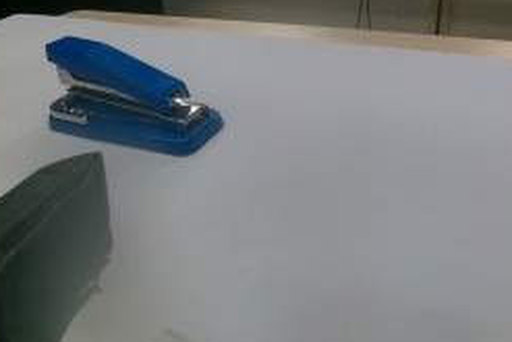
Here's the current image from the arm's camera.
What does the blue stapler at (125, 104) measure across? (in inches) 2.2 in
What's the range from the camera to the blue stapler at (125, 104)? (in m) 0.313 m
